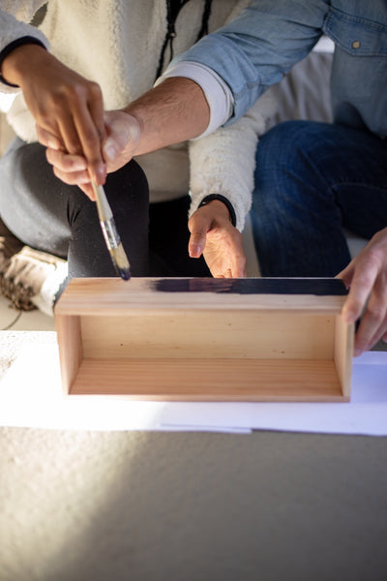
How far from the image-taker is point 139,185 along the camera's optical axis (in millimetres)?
1105

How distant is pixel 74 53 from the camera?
1.21 meters

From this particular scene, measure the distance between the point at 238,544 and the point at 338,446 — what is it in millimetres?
195

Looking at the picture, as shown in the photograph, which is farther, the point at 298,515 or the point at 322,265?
the point at 322,265

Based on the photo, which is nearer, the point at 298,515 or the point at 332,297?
the point at 298,515

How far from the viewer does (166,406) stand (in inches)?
29.8

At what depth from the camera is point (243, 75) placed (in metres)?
1.18

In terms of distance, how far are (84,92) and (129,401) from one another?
15.5 inches

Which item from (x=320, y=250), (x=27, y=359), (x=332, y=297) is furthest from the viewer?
(x=320, y=250)

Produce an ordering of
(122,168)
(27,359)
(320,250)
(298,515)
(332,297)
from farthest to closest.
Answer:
(320,250) → (122,168) → (27,359) → (332,297) → (298,515)

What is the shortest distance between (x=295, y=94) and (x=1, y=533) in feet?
4.63

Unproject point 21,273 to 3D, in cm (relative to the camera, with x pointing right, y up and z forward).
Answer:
(-40, 4, 133)

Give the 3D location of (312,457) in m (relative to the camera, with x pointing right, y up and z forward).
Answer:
(0.14, -0.19, 0.67)

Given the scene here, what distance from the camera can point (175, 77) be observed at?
3.56 ft

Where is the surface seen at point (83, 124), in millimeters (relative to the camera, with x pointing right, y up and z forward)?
(-133, 201, 703)

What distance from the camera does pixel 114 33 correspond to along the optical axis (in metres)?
1.14

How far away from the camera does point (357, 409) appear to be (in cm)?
75

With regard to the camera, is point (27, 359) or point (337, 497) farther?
point (27, 359)

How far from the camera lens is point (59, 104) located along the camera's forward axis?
0.70 metres

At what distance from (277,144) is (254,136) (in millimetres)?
71

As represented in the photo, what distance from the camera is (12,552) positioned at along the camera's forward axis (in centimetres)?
55

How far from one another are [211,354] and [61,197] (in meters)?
0.46

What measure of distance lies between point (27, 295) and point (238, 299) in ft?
2.47
